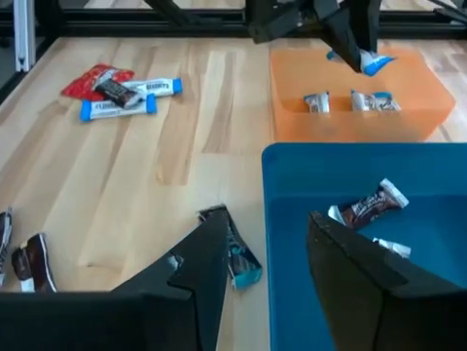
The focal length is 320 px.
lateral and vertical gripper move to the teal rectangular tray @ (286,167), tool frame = Right 2.9 cm, down 4.5 cm
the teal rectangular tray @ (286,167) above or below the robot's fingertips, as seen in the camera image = Above
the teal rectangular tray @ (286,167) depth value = 30.2 cm
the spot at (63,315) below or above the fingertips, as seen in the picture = Below
